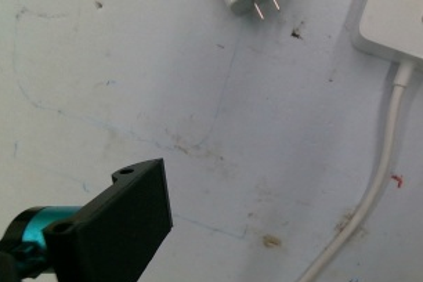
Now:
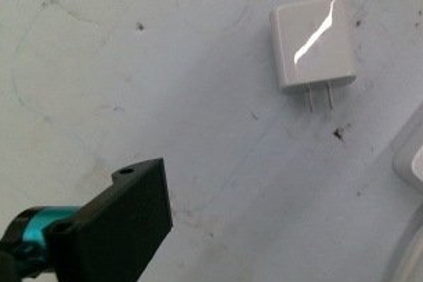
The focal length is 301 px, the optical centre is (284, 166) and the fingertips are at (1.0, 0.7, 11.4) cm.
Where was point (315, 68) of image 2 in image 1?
out of view
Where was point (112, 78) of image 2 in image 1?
[95, 58]
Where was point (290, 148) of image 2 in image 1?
[259, 62]
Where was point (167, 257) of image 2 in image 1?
[194, 189]
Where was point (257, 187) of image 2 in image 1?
[244, 105]
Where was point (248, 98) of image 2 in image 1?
[209, 32]
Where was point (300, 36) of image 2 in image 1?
out of view
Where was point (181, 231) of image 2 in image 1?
[196, 164]
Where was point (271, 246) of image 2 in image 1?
[273, 151]
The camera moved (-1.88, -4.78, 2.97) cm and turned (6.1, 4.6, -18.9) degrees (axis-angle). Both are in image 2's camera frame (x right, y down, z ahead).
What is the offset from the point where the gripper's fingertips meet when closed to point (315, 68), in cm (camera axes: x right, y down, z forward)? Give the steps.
Same point in image 1: out of view, so can't triangulate
Estimated depth ≈ 17.5 cm
Right of the camera = (x − centre x) × depth ÷ focal length = (315 − 284) × 17.5 ÷ 301 = 1.8 cm
Down from the camera = (y − centre y) × depth ÷ focal length = (68 − 166) × 17.5 ÷ 301 = -5.7 cm
Offset = (right, down, depth) − fingertips = (1.8, -5.7, 17.5) − (1.0, 0.7, 11.4) = (0.8, -6.4, 6.1) cm
Between the fingers? no
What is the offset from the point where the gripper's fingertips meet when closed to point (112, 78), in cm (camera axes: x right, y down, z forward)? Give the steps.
Same point in image 1: (95, 58)
Lens distortion: small
Without the rotation = (95, 58) rotated by (-6.1, -4.6, 18.9) degrees = (110, 29)
Disparity in y = 29 − 78 = -49 px
Pixels from centre = 29 − 166 = -137 px
Depth = (focal length × move down − pixels from centre × move ahead) ÷ disparity = (301 × (-4.78) − (-137) × 2.97) ÷ (-49) = (-1438.78 − (-406.89)) ÷ (-49) = -1031.89 ÷ (-49) = 21.1 cm
Right of the camera = (x − centre x) × depth ÷ focal length = (112 − 284) × 21.1 ÷ 301 = -12.1 cm
Down from the camera = (y − centre y) × depth ÷ focal length = (78 − 166) × 21.1 ÷ 301 = -6.2 cm
Offset = (right, down, depth) − fingertips = (-12.1, -6.2, 21.1) − (1.0, 0.7, 11.4) = (-13.1, -6.9, 9.7) cm
Between the fingers? no
